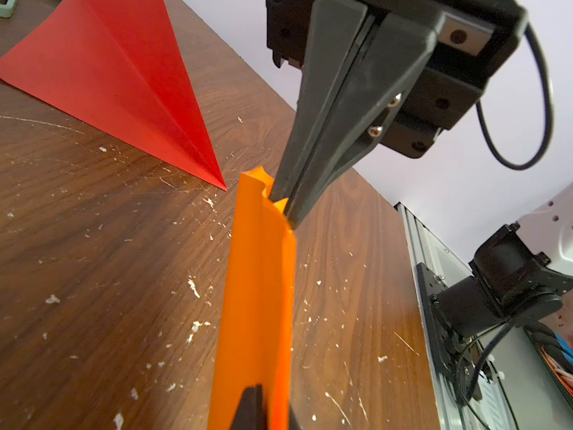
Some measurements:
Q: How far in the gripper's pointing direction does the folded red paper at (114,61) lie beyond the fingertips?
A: 27.2 centimetres.
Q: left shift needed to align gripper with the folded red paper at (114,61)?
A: Yes.
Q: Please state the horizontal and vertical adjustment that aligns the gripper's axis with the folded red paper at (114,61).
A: 14.3 centimetres to the left and 8.0 centimetres up.
